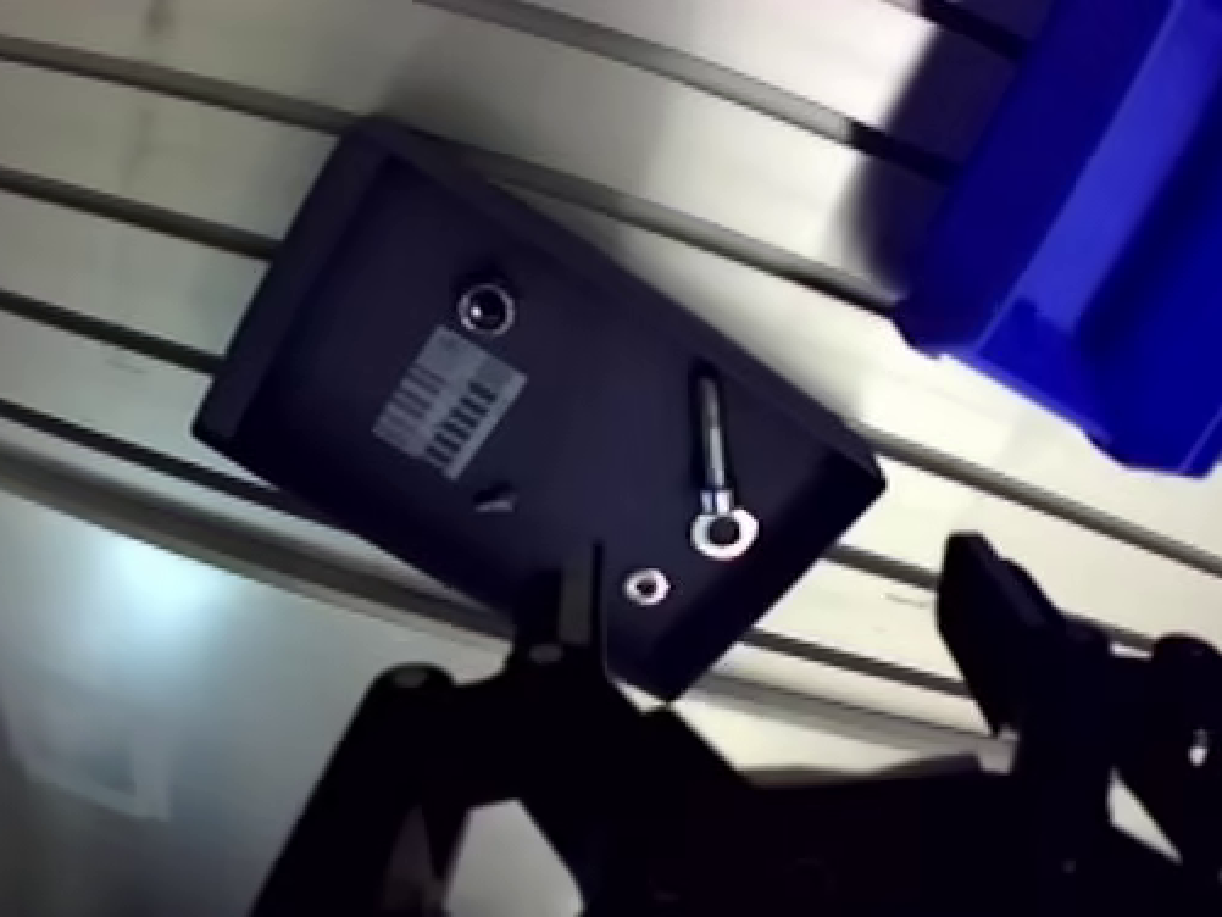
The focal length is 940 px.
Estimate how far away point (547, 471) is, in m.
0.336
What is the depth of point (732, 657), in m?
0.389
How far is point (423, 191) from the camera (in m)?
0.288
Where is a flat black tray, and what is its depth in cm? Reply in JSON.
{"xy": [337, 267], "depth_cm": 29.9}
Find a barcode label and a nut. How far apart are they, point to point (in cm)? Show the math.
Barcode label: at (442, 398), depth ~ 32.3 cm
Nut: at (484, 308), depth ~ 30.1 cm
Offset in the image plane ~ 3.3 cm
Depth offset = 32.3 - 30.1 = 2.2 cm
Total distance = sqrt(offset in the image plane**2 + depth offset**2) = sqrt(3.3**2 + 2.2**2) = 4.0 cm
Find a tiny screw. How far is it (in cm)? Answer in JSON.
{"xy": [493, 496], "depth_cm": 33.8}
